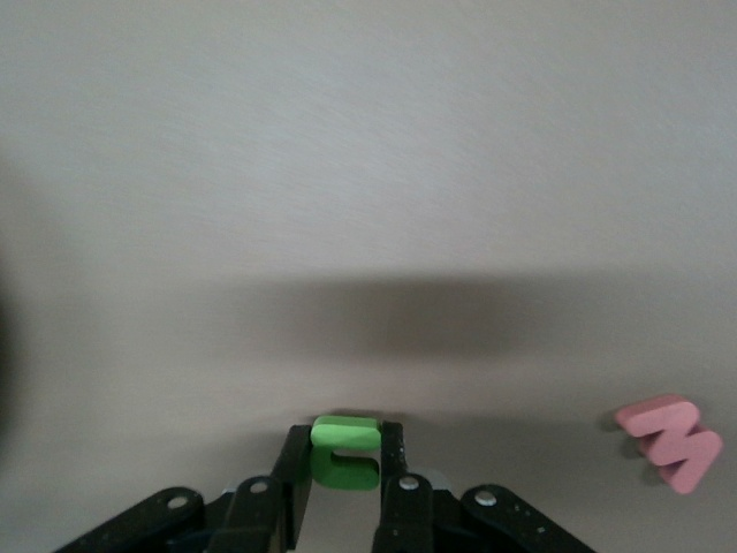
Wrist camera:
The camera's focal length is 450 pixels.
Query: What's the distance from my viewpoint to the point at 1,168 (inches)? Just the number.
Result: 6.5
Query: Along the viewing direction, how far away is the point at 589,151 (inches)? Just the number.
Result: 6.1
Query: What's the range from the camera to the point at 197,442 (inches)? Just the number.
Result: 6.9
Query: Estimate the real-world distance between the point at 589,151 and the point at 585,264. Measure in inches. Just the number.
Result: 1.6
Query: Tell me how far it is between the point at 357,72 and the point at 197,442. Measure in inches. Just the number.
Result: 6.0
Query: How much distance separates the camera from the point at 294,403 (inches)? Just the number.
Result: 6.7
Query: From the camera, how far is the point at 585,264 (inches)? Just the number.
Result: 6.3
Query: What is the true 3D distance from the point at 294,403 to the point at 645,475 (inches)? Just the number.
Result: 5.4
